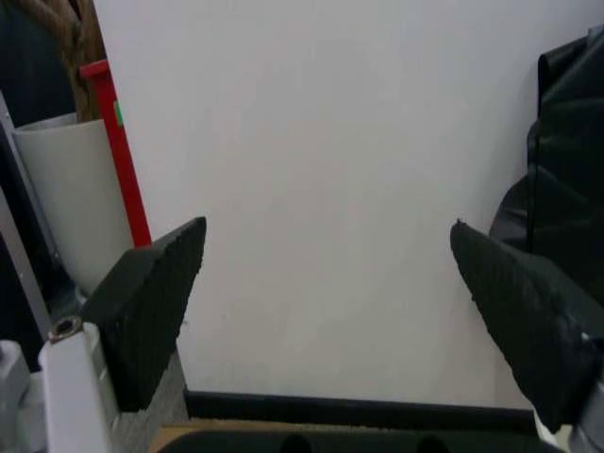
farther target (the spot at pixel column 73, row 145, the spot at pixel column 338, row 108)	The spot at pixel column 73, row 145.
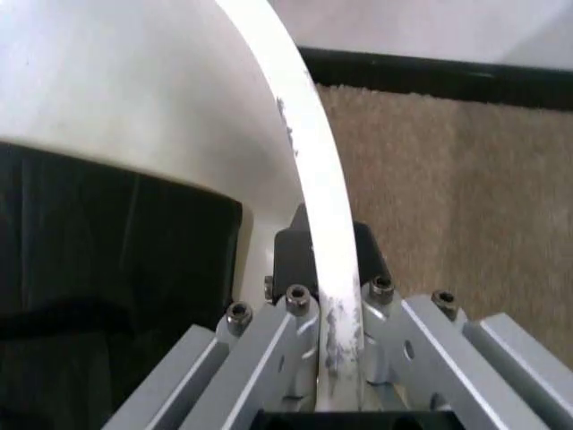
farther target (the spot at pixel column 35, row 98, the spot at pixel column 415, row 230)	The spot at pixel column 415, row 230.
